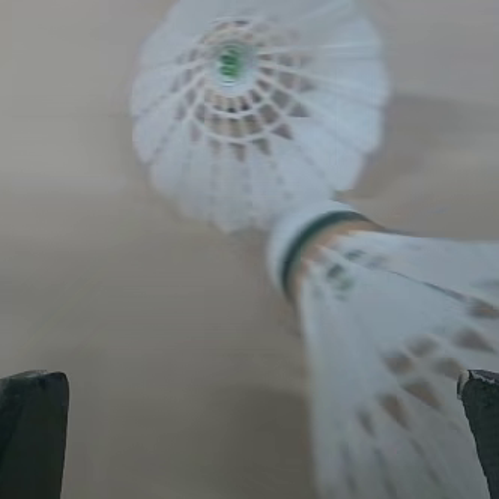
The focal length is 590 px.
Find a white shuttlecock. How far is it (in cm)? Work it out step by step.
Location: (259, 93)
Endpoints: (131, 101), (385, 101)
Size in pixels = 385 - 131 = 254 px
Actual size ≈ 7.4 cm
Distance from the camera = focal length * actual size / size in pixels = 590 * 7.4 / 254 = 17.2 cm
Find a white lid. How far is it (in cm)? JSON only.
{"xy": [292, 224], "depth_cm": 14.2}
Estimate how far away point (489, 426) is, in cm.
9.2
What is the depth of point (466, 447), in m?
0.104
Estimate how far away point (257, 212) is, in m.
0.164
